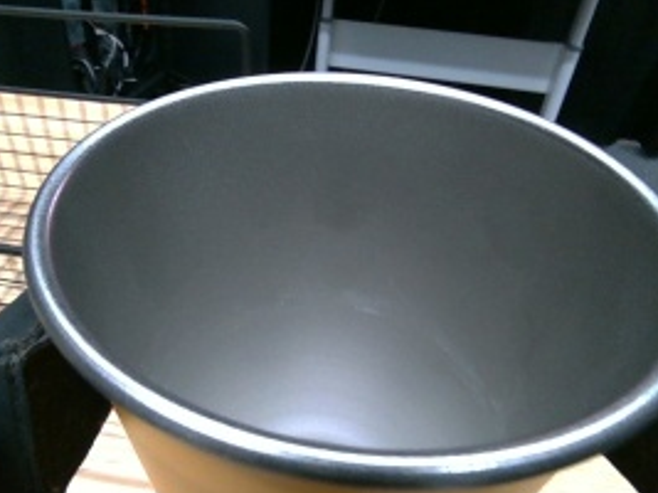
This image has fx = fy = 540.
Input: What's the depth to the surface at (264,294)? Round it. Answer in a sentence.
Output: From the viewpoint of this photo, the surface at (264,294) is 0.12m away.
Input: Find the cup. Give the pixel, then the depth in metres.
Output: (358,292), 0.13m
